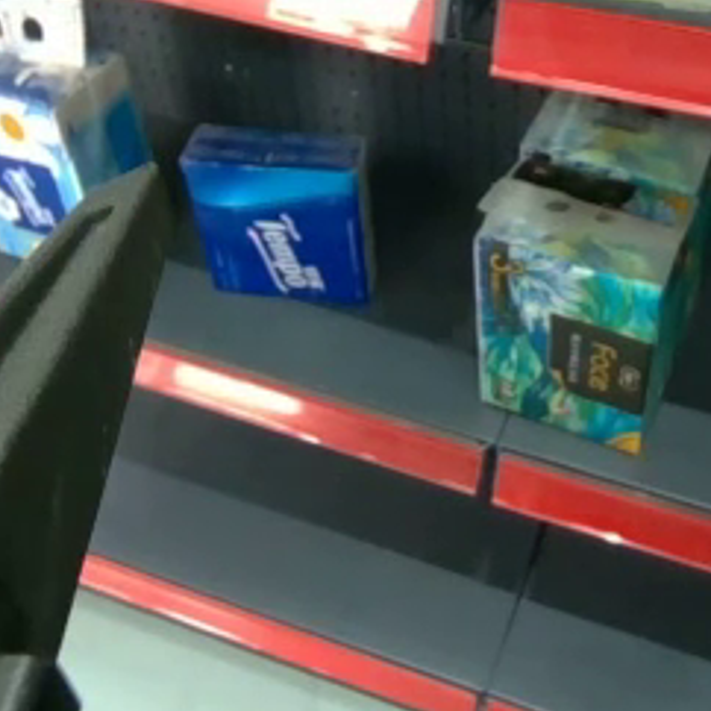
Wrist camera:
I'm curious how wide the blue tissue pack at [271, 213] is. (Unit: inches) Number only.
6
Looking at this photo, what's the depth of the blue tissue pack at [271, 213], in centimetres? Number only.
79
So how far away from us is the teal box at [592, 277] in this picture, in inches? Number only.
25
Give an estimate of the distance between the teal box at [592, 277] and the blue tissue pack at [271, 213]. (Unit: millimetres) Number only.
300
